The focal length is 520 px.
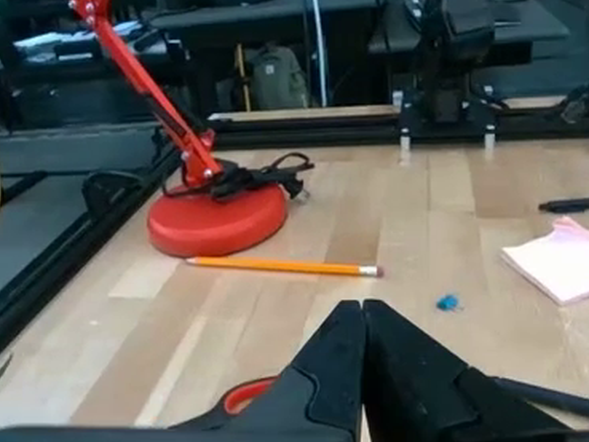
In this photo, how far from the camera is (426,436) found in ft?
0.216

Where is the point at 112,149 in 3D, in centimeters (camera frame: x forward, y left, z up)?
(352.6, 122.5, 48.1)

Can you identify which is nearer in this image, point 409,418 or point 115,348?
point 409,418

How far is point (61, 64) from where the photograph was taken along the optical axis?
207.4 centimetres

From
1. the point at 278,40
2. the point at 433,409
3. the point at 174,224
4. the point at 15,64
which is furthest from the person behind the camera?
the point at 15,64

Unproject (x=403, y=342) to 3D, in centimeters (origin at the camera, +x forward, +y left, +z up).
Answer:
(8.3, -1.8, -2.0)

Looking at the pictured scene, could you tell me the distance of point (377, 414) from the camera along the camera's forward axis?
0.091 m

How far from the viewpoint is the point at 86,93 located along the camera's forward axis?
3660 mm

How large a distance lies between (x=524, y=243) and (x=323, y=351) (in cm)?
43.3

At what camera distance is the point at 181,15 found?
3.594 ft

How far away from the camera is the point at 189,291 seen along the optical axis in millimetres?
460

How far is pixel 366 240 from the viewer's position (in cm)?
50.0

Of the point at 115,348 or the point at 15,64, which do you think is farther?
the point at 15,64

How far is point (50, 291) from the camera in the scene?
0.477 m

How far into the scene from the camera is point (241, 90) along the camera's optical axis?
265.3 cm

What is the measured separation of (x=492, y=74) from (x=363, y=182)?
51.6cm

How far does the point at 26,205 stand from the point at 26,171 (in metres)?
0.557

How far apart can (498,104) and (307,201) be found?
0.318m

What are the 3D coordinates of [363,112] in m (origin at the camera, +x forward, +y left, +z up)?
(0.846, -0.112, 0.176)

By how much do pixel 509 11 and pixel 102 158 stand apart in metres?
2.882

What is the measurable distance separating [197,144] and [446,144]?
1.106 feet

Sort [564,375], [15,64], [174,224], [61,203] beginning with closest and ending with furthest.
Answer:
[564,375] < [174,224] < [15,64] < [61,203]

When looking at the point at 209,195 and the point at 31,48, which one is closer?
the point at 209,195
